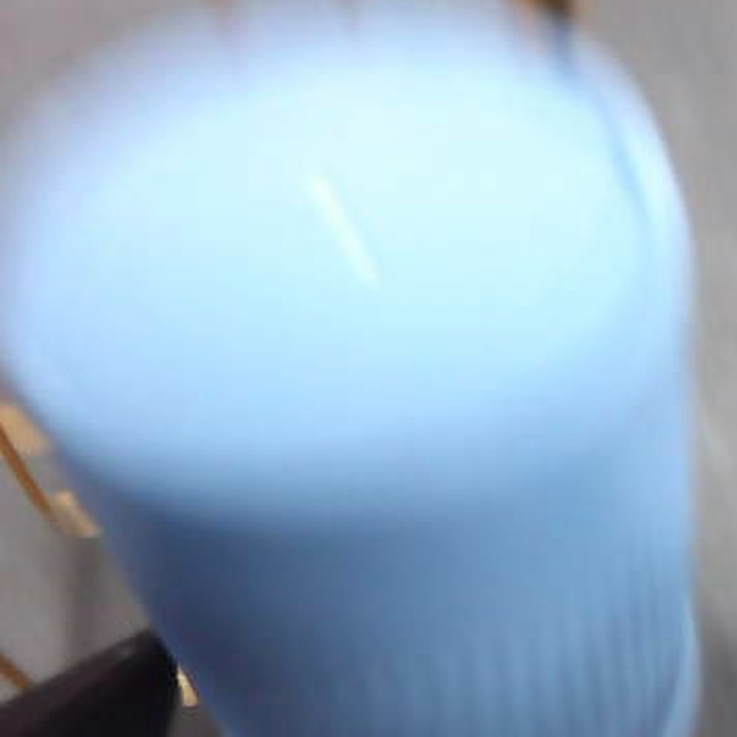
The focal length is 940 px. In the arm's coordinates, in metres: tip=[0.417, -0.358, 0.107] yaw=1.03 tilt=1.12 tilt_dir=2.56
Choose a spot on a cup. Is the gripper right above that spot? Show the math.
Cup: pixel (379, 435)
Spot straight below the gripper: (495, 646)
Offset right in the picture ≈ -0.014 m
Offset up in the picture ≈ -0.018 m, ignoring height (the point only appears above the landing spot because of the viewpoint)
Picture right, in the arm's axes = (cos(yaw), sin(yaw)) = (cos(1.03), sin(1.03)) = (0.515, 0.857)
Picture up, in the arm's axes = (-sin(yaw), cos(yaw)) = (-0.857, 0.515)
Move = offset right · picture right + offset up · picture up = -0.014 · (0.515, 0.857) + (-0.018) · (-0.857, 0.515) = (0.008, -0.021) m
Goal = tip + move = (0.417, -0.358) + (0.008, -0.021) = (0.425, -0.379) m
Distance to move = √(0.008² + (-0.021)²) = 0.022 m
Lined up (within 0.02 m)? 0.022 ≥ 0.02, so no
